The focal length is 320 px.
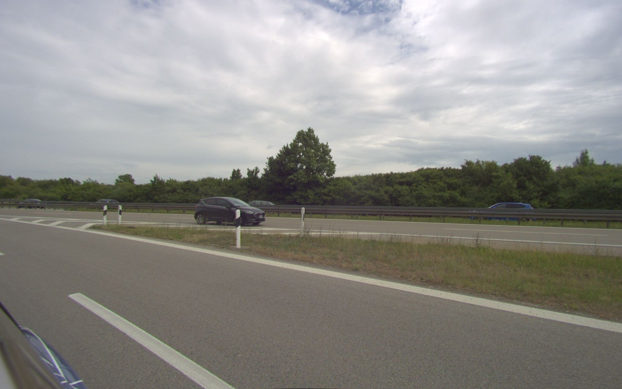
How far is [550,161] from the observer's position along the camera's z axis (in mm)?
36547

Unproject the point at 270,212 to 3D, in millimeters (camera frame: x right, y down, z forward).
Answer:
(-2802, 1460, 25207)

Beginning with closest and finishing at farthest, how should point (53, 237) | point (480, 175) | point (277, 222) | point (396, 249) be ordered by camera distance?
point (396, 249)
point (53, 237)
point (277, 222)
point (480, 175)

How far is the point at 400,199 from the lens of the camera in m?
38.5

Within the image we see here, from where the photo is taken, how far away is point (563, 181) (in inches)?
1396

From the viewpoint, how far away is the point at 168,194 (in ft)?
193

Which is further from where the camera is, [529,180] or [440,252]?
[529,180]

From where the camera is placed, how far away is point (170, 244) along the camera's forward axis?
10.4 m

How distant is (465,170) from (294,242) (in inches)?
1500

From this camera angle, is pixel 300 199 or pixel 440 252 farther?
pixel 300 199

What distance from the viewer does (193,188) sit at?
5651 centimetres

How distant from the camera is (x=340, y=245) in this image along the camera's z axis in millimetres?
9526

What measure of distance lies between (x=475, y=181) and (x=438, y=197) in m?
6.40

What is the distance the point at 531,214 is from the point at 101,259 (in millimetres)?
20321

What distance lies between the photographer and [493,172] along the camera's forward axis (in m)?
39.8

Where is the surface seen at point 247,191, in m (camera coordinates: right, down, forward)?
(-9.32, -0.29, 51.18)

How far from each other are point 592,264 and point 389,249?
169 inches

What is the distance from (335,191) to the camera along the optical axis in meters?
44.2

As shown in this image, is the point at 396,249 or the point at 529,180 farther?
the point at 529,180

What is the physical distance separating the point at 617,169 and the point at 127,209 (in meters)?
53.9

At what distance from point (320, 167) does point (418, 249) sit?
44314 mm

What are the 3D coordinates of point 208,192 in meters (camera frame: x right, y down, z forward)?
(-16.26, -0.10, 53.70)

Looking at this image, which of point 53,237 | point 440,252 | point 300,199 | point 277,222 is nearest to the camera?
point 440,252
